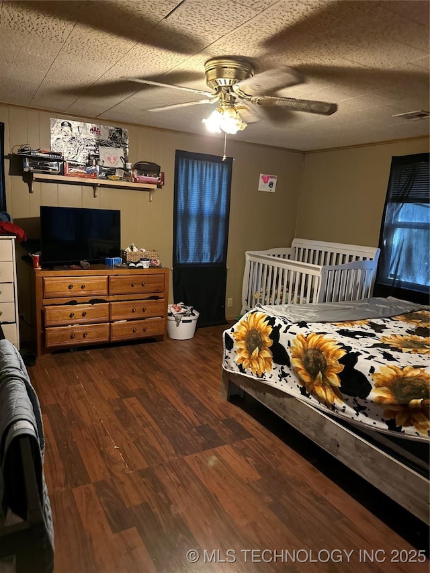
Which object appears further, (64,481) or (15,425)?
(64,481)

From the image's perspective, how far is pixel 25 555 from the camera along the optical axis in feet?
2.57

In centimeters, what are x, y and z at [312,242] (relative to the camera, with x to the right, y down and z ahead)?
(122, -56, 477)

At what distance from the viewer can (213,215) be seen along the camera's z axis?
4.50 meters

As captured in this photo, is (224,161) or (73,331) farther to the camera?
(224,161)

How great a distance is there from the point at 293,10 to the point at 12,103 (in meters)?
2.75

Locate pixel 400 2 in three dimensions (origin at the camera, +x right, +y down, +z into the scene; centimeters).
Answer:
(68, -105, 141)

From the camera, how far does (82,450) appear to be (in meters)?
2.20

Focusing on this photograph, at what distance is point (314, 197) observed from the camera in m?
4.81

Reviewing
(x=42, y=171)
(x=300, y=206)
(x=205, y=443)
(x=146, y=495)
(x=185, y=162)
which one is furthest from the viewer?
(x=300, y=206)

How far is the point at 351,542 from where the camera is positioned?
1.67 meters

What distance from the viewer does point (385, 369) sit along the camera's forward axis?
1868 mm

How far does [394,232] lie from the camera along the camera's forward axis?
3.85 meters

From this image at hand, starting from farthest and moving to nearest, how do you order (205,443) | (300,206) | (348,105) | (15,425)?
(300,206)
(348,105)
(205,443)
(15,425)

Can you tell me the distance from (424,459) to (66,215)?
128 inches

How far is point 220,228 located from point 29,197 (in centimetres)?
207

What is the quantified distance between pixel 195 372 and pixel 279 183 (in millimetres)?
2762

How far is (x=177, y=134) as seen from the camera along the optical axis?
4129mm

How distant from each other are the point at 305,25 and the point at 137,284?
2.64 metres

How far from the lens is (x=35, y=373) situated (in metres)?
3.14

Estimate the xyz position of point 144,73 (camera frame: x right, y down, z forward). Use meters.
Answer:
(-0.44, -1.32, 2.35)

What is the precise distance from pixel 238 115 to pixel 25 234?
2.23 m

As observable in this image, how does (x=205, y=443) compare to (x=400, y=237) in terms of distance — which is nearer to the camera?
(x=205, y=443)
